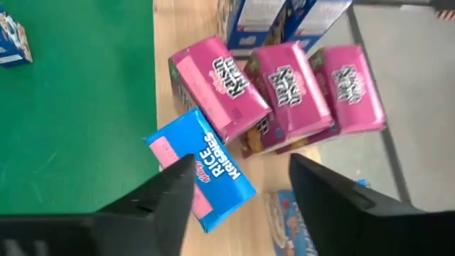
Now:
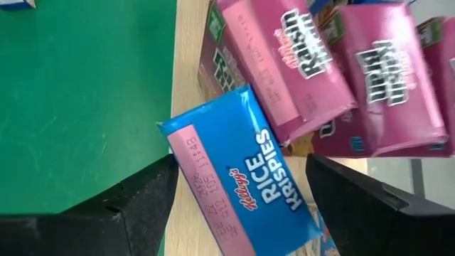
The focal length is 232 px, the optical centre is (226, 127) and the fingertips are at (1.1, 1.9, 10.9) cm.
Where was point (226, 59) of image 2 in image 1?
[185, 92]
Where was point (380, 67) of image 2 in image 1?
[283, 83]
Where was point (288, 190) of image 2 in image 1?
[230, 168]
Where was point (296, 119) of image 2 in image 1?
[229, 124]
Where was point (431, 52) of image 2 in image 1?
[323, 70]
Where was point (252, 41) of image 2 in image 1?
[196, 80]
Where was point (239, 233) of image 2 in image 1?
[201, 197]
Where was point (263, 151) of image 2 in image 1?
[210, 146]
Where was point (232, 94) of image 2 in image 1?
[188, 113]
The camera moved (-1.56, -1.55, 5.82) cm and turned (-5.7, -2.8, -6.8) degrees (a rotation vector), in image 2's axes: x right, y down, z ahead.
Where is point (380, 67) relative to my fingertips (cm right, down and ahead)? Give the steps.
In image 1: (283, 83)
Lens distortion: small
With the camera's turn undone = (283, 83) rotated by (5.7, 2.8, 6.8) degrees = (303, 66)
Parallax in x = 303 - 380 = -77 px
Pixels from centre = 303 - 226 = 77 px
Depth = (focal length * move right - pixels from centre * move ahead) / parallax = (232 * (-1.56) - 77 * 5.82) / (-77) = (-361.92 - 448.14) / (-77) = -810.06 / (-77) = 10.5 cm
Right of the camera = (x - centre x) * depth / focal length = (380 - 226) * 10.5 / 232 = 7.0 cm
Down from the camera = (y - centre y) * depth / focal length = (67 - 127) * 10.5 / 232 = -2.7 cm
Offset = (right, down, depth) - fingertips = (7.0, -2.7, 10.5) - (1.1, 1.9, 10.9) = (5.9, -4.6, -0.4) cm
Would the fingertips close on that exact spot? no
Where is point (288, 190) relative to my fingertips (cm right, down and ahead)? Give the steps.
In image 1: (230, 168)
Lens distortion: small
With the camera's turn undone = (230, 168) rotated by (5.7, 2.8, 6.8) degrees = (238, 145)
Parallax in x = 238 - 288 = -50 px
Pixels from centre = 238 - 226 = 12 px
Depth = (focal length * move right - pixels from centre * move ahead) / parallax = (232 * (-1.56) - 12 * 5.82) / (-50) = (-361.92 - 69.84) / (-50) = -431.76 / (-50) = 8.6 cm
Right of the camera = (x - centre x) * depth / focal length = (288 - 226) * 8.6 / 232 = 2.3 cm
Down from the camera = (y - centre y) * depth / focal length = (190 - 127) * 8.6 / 232 = 2.3 cm
Offset = (right, down, depth) - fingertips = (2.3, 2.3, 8.6) - (1.1, 1.9, 10.9) = (1.2, 0.4, -2.3) cm
Would the fingertips close on that exact spot? yes
